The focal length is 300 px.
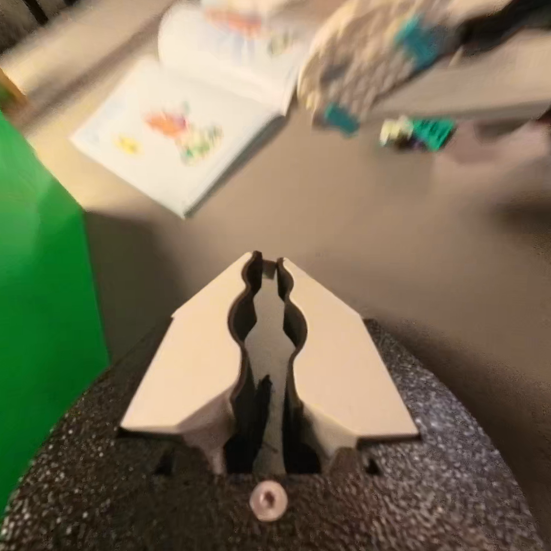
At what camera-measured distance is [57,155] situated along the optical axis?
0.302m

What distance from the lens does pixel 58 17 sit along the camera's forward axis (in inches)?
92.11

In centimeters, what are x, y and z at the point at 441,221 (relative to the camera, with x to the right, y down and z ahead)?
(10.5, -3.3, 19.8)

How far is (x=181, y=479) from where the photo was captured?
0.050m

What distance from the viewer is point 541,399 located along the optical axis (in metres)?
0.145

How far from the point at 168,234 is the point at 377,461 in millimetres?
212

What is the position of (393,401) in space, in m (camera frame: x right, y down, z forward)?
(0.027, 0.030, 0.070)

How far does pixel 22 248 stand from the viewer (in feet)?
0.491

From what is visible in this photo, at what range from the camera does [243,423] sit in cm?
16.0

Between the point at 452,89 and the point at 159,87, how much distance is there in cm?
27.7

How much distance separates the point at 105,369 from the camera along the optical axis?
0.597 ft

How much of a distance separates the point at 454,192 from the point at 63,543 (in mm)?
240

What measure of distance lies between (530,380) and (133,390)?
17.8 cm

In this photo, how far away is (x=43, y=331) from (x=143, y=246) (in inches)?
4.10

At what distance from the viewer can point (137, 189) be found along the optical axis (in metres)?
0.260

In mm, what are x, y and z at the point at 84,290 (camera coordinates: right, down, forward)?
(-130, 11, 200)

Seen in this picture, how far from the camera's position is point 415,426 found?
0.064 meters

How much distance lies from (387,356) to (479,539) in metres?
0.042
